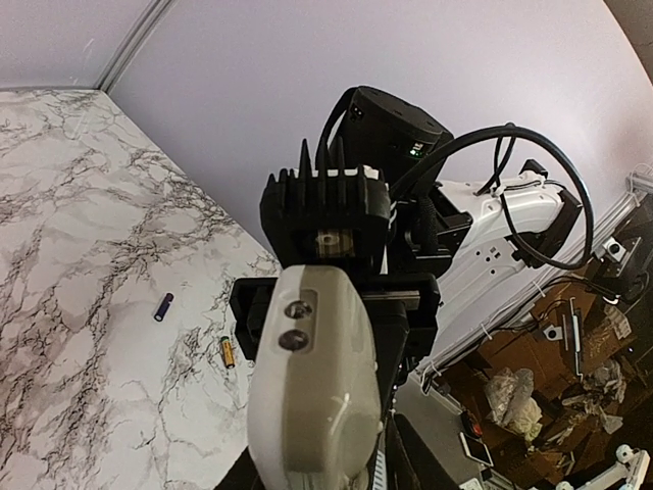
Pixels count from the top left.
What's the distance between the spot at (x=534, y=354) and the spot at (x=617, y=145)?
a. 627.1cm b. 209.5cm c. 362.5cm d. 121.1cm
b. 209.5cm

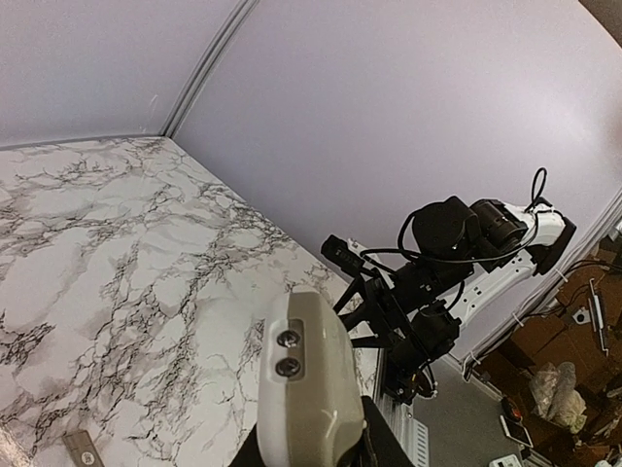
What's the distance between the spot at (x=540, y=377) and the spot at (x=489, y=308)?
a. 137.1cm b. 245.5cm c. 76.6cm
a. 137.1cm

